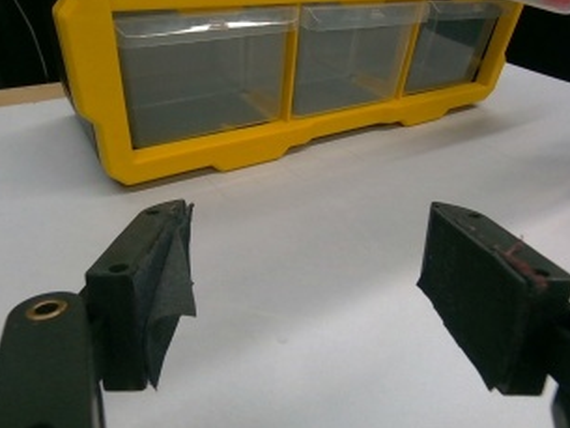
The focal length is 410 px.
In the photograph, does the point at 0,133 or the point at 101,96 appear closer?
the point at 101,96

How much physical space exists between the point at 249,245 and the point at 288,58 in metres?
0.139

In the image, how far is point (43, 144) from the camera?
0.999 ft

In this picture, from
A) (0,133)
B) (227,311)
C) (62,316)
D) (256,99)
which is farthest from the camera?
(0,133)

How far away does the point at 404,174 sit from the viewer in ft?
1.040

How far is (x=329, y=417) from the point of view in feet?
0.515

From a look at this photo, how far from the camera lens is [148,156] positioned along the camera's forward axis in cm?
25.8

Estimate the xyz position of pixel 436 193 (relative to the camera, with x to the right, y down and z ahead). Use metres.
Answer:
(0.109, -0.015, 0.298)

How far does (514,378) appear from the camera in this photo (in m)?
0.075

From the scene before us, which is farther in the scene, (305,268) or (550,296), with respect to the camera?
(305,268)

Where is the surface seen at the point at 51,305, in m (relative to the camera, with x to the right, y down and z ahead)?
(-0.040, 0.016, 0.068)

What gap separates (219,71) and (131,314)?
0.224m

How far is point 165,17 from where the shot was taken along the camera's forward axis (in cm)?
22.3

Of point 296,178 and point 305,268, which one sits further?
point 296,178

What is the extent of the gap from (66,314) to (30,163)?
0.268 metres

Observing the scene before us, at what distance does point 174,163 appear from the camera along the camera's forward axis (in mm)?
267

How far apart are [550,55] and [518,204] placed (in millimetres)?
868

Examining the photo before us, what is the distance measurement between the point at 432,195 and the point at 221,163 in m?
0.153

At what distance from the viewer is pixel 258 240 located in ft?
0.783

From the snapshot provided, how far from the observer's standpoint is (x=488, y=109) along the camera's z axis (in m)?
0.446

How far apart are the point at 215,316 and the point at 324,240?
84 millimetres

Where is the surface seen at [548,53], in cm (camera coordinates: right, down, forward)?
(60.6, -37.0, 95.2)

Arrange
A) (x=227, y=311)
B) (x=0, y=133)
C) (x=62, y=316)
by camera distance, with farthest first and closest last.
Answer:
(x=0, y=133)
(x=227, y=311)
(x=62, y=316)
